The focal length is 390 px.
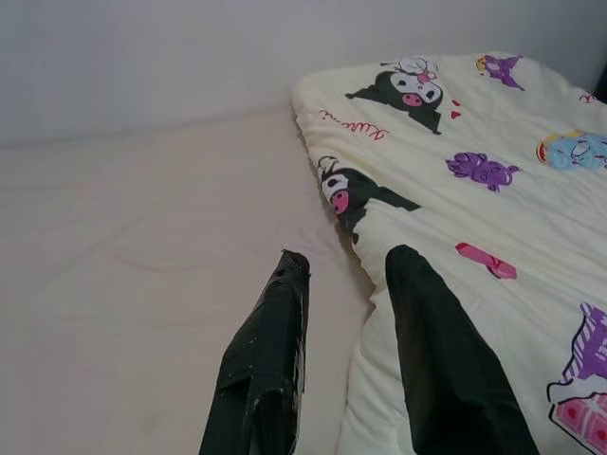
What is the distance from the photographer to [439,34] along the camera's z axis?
2.958 feet

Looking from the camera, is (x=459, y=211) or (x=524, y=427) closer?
(x=524, y=427)

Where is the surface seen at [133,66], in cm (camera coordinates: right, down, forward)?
(-37.6, -35.2, 84.1)

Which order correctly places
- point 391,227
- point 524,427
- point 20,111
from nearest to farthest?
1. point 524,427
2. point 391,227
3. point 20,111

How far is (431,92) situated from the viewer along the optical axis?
829 mm

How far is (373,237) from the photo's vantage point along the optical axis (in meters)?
0.478

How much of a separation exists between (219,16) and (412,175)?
1.764ft

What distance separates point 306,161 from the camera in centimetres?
79.0

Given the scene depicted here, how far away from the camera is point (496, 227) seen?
20.95 inches

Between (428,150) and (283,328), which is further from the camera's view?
(428,150)

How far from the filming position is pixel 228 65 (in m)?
0.870

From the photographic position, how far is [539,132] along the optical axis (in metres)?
0.726

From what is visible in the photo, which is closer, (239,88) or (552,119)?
(552,119)

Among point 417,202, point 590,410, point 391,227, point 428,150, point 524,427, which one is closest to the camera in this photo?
point 524,427

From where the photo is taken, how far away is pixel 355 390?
15.99 inches

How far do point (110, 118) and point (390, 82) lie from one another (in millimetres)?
646

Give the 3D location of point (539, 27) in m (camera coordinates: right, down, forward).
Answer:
(0.564, -0.485, 0.925)

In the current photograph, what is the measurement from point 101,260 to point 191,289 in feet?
0.627

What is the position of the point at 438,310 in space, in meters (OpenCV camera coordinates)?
(0.026, 0.016, 0.077)

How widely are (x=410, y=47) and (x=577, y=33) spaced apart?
1.412ft

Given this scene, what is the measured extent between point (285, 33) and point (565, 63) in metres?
0.730

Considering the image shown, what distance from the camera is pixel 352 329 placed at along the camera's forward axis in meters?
0.498

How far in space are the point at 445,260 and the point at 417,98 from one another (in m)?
0.510
